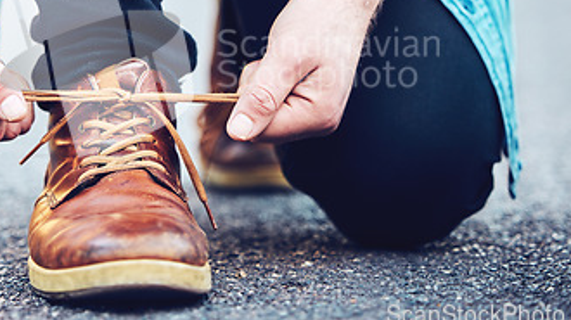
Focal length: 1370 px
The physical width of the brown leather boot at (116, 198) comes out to 10 centimetres.
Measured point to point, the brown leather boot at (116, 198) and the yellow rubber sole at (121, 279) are 6 centimetres apart.
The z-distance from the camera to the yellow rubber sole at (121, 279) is 80 centimetres.
